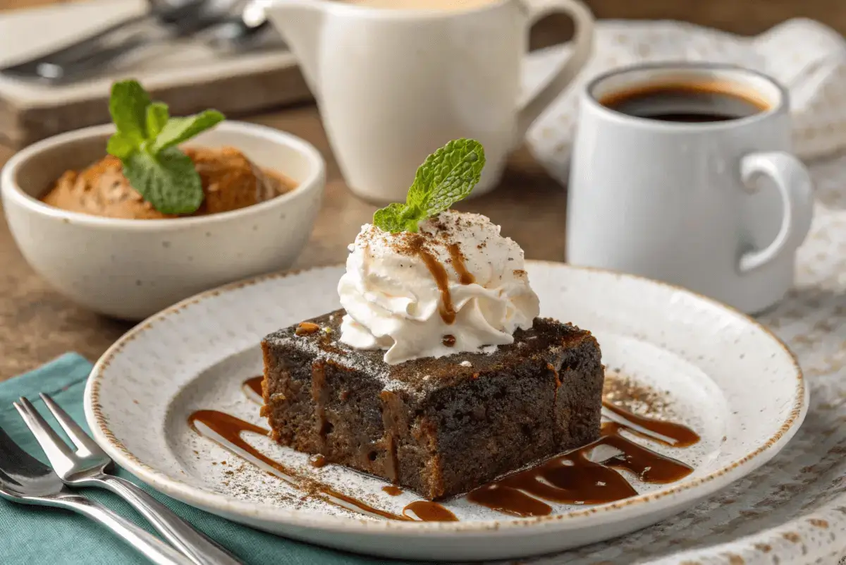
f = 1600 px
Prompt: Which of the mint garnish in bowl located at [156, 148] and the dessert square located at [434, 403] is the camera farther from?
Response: The mint garnish in bowl

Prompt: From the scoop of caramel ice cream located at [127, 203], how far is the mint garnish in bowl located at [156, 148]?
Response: 2.4 centimeters

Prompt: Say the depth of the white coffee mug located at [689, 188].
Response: 61.7 centimeters

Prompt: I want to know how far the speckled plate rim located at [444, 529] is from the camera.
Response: 45.2 centimeters

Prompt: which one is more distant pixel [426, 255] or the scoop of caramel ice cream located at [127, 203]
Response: The scoop of caramel ice cream located at [127, 203]

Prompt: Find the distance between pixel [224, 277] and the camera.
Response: 61.9 centimeters

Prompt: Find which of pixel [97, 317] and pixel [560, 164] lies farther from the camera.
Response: Pixel [560, 164]

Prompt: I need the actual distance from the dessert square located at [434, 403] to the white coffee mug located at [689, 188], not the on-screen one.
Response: 17.2 centimeters

